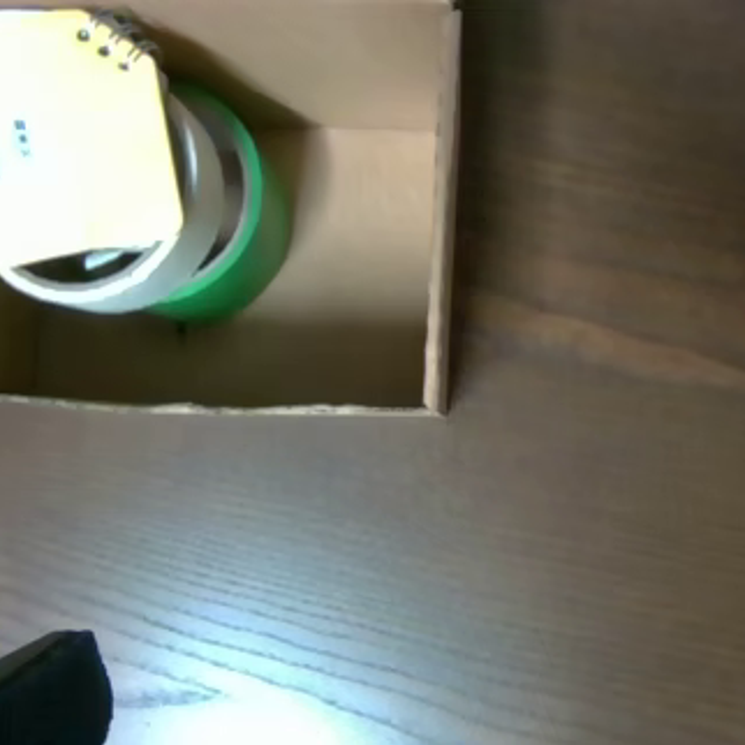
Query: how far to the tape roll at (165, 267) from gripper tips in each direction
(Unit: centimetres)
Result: Left by 10.4cm, up by 0.8cm, forward by 18.9cm.
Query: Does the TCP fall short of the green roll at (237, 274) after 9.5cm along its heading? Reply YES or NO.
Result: YES.
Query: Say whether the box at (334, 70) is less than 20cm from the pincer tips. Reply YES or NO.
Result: NO.
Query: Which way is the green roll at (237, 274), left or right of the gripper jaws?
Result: Left.
